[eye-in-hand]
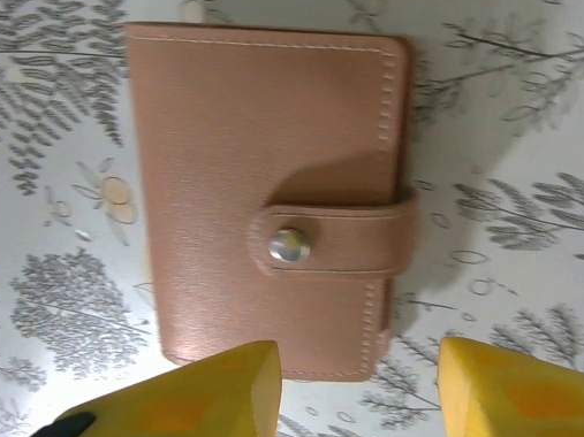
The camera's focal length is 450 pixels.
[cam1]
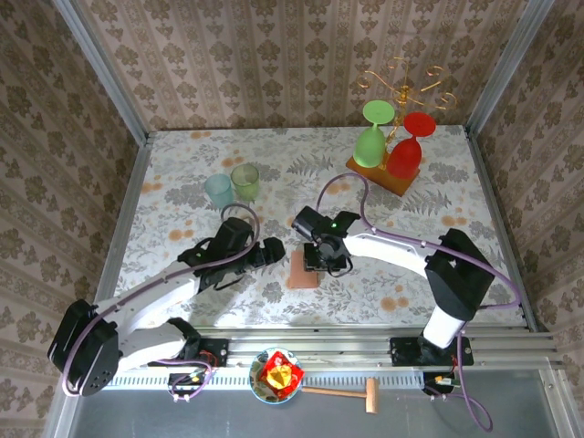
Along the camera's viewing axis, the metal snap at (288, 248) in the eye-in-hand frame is 12 centimetres out.
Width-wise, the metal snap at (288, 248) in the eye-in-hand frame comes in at 1 centimetre.
